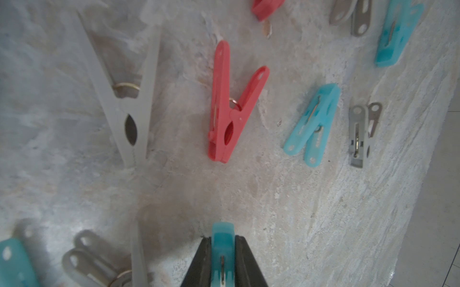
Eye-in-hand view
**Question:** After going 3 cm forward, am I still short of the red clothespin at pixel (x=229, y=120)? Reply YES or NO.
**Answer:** NO

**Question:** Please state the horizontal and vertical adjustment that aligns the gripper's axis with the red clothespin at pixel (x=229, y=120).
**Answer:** To line the gripper up with the red clothespin at pixel (x=229, y=120) in its own frame, it should move 0.2 cm to the right and 6.4 cm up.

